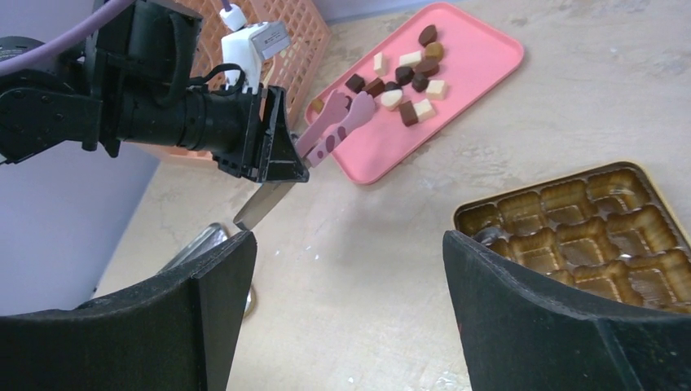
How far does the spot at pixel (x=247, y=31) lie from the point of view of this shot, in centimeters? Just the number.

33.5

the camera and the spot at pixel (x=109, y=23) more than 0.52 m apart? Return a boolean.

False

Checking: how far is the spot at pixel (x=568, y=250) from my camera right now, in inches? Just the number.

14.0

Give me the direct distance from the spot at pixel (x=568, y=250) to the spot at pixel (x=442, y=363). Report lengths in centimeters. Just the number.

17.5

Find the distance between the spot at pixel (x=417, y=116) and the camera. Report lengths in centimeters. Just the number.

50.8

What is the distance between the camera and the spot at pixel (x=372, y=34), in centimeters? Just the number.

64.6

